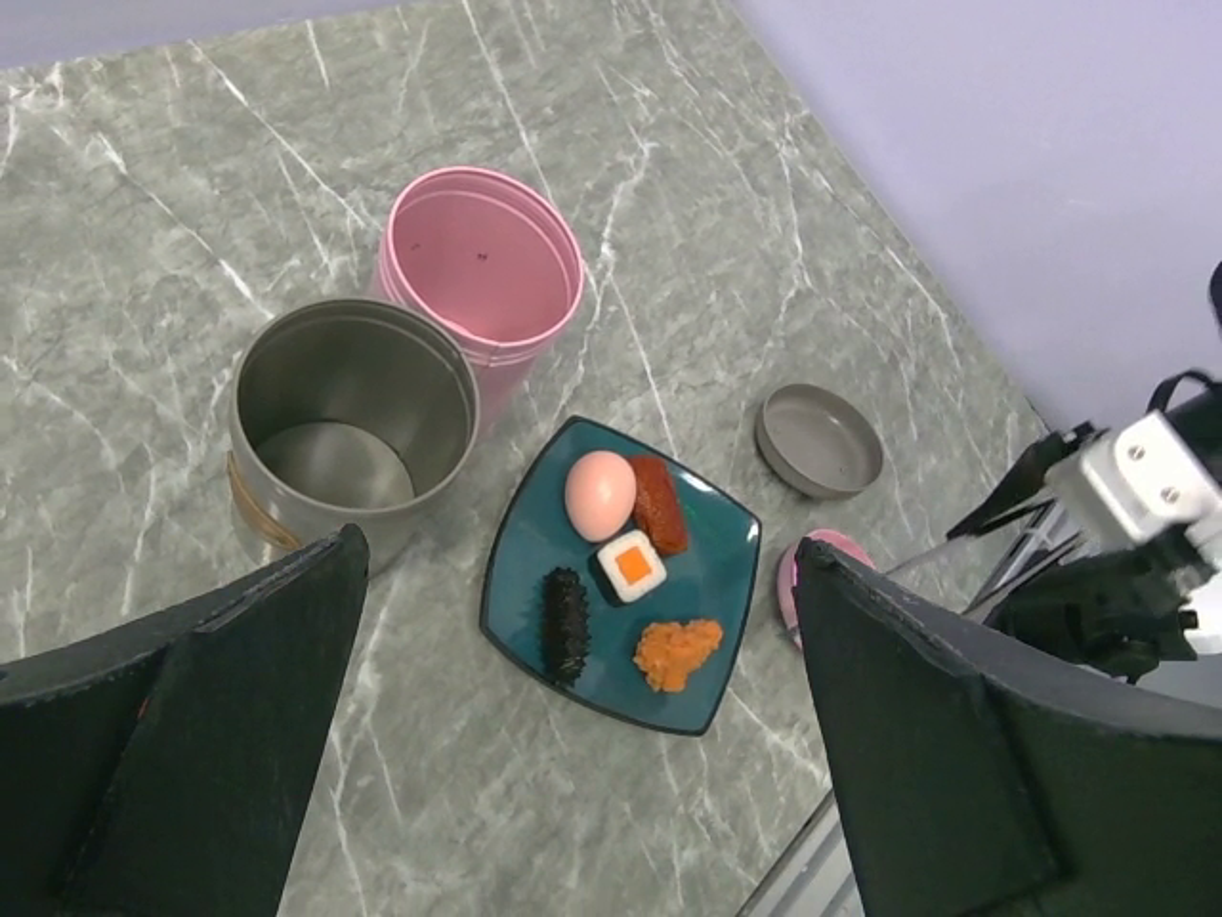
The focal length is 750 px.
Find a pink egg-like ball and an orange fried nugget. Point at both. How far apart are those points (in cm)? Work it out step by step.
Pink egg-like ball: pixel (600, 488), depth ≈ 48.6 cm
Orange fried nugget: pixel (673, 648), depth ≈ 47.7 cm
Gap in the image plane ≈ 11.2 cm
Depth gap = 48.6 - 47.7 = 0.9 cm
Total distance = sqrt(gap in the image plane^2 + depth gap^2) = sqrt(11.2^2 + 0.9^2) = 11.2 cm
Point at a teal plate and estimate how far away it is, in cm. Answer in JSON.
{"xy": [711, 577], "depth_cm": 53.6}
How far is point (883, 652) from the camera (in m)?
0.101
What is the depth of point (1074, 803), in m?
0.059
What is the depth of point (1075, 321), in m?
0.786
